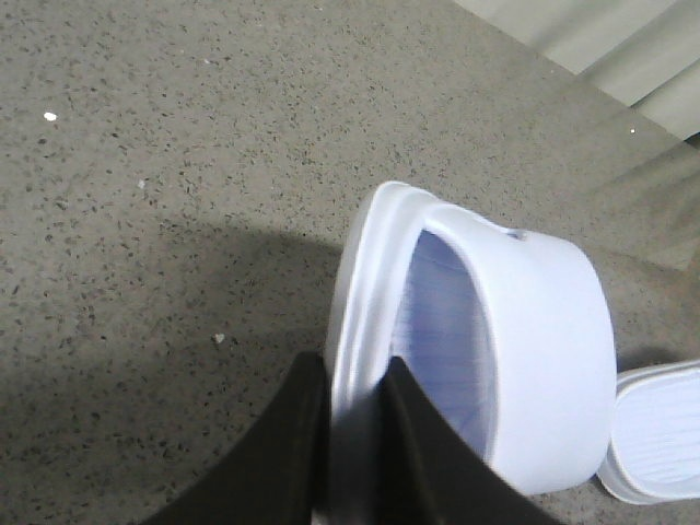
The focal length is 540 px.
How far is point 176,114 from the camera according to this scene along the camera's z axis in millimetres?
264

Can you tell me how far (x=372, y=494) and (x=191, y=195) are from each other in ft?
0.61

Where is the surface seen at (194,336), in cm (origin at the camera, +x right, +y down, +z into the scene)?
(-6.5, 4.0, 22.4)

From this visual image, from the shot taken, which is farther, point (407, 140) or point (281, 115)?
point (407, 140)

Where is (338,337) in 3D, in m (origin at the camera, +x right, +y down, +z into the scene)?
(-0.002, 0.018, 0.101)

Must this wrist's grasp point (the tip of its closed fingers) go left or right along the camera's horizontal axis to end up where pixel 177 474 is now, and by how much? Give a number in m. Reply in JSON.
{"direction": "left", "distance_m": 0.063}

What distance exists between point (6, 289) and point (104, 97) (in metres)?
0.10

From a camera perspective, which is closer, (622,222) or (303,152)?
(303,152)

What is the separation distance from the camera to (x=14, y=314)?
188 mm

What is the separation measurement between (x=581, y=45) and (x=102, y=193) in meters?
0.56

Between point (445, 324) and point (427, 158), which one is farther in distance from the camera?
point (427, 158)

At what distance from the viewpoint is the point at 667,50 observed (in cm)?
63.9

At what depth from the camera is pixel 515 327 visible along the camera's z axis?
0.424 feet

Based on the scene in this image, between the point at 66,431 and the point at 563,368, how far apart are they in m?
0.16

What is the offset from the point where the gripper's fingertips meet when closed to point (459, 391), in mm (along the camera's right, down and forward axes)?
(28, 5, 20)

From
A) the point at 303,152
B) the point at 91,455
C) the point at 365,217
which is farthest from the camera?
the point at 303,152

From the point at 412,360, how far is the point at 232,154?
17.2cm

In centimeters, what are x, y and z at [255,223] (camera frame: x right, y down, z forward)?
(-4.7, -0.8, 26.6)

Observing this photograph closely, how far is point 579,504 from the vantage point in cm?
33.4

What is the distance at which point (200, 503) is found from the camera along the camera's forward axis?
63mm

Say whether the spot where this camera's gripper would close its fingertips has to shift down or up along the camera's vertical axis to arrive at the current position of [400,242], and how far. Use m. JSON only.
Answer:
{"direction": "up", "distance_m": 0.033}

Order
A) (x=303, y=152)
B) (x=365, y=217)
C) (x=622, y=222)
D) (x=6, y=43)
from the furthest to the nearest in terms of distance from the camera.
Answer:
(x=622, y=222)
(x=303, y=152)
(x=6, y=43)
(x=365, y=217)

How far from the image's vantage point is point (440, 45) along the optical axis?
1.521ft

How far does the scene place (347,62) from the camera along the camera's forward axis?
370mm

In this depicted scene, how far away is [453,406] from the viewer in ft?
0.45

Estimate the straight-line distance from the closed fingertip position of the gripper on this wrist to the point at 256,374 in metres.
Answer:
0.13

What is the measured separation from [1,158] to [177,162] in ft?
0.23
